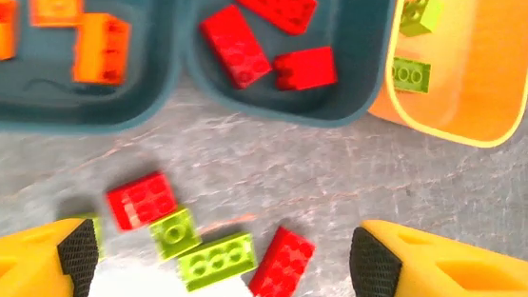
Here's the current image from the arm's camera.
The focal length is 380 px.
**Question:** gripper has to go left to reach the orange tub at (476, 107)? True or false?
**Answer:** false

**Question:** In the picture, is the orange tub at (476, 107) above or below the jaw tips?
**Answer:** above

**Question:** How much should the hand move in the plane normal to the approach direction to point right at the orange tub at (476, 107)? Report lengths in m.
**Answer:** right 0.260 m, down 0.102 m

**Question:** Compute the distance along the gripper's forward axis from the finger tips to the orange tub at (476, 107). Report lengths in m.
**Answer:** 0.276 m

